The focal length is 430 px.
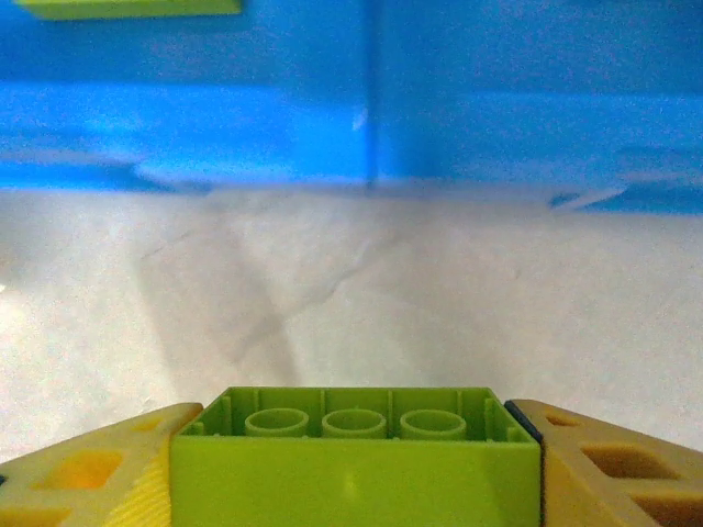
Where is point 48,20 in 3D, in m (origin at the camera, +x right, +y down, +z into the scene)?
(-0.090, -0.074, 0.130)

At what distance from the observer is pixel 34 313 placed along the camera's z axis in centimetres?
13.8

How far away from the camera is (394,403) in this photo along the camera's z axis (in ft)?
0.303

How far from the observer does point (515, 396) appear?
0.125m

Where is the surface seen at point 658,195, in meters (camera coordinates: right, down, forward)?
(0.064, -0.014, 0.088)

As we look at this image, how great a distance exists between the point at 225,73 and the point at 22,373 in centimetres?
11.6

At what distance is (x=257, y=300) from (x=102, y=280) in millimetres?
50

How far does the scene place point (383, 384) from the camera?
12.8 centimetres

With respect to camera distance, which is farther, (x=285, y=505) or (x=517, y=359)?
(x=517, y=359)

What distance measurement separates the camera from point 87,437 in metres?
0.075

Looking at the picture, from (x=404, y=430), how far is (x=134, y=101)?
0.075m

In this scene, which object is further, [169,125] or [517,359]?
[517,359]

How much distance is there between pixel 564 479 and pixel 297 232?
0.090m

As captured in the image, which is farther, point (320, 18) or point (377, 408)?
point (320, 18)

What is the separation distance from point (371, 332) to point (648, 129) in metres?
0.084

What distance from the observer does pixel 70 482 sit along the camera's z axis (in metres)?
0.070

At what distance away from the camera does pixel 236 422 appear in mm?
93

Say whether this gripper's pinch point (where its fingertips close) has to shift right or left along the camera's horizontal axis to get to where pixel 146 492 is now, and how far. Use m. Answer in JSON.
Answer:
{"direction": "left", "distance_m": 0.033}

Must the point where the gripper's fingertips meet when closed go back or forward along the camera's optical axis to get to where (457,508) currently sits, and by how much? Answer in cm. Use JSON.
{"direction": "back", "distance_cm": 2.2}

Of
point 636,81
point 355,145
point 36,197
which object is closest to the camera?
point 355,145

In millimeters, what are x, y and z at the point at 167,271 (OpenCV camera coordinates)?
(-55, 2, 133)

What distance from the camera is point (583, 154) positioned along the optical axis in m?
0.068

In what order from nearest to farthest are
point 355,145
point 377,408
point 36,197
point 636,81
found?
point 355,145
point 377,408
point 636,81
point 36,197

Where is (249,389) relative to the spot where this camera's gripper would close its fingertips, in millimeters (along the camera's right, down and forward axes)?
(-23, -8, 1)

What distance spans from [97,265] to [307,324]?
2.73 inches

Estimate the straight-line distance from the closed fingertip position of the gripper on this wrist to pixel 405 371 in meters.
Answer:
0.039

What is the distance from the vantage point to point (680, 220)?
4.72 inches
